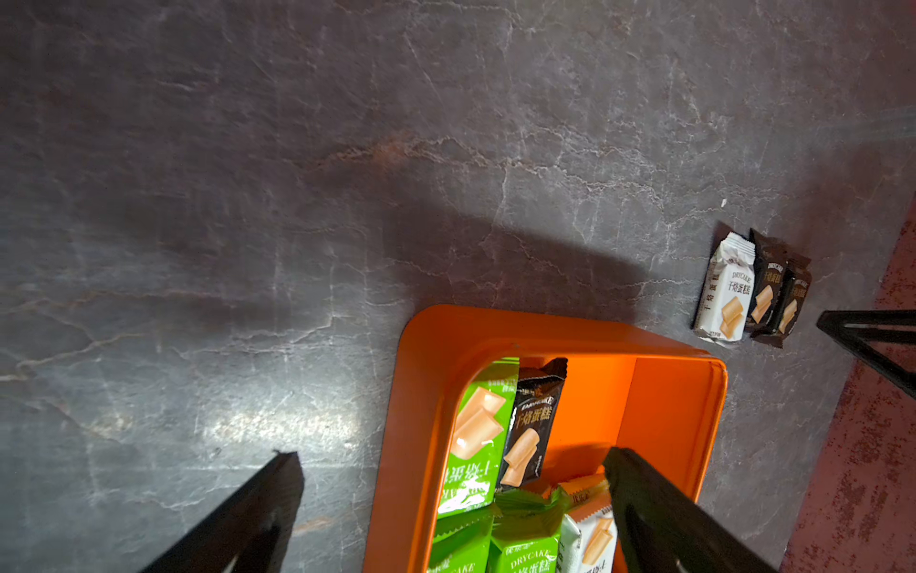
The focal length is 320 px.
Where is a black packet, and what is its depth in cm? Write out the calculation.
Position in the image: (771, 259)
Edge pixels: (763, 328), (769, 238)
Size in pixels = sqrt((769 - 763)^2 + (328 - 238)^2) = 90 px
Real size: about 7.8 cm
Distance from the camera = focal length * real size / size in pixels = 320 * 7.8 / 90 = 27.7 cm
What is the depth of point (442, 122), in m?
0.15
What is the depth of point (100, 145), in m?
0.10
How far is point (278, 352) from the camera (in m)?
0.14
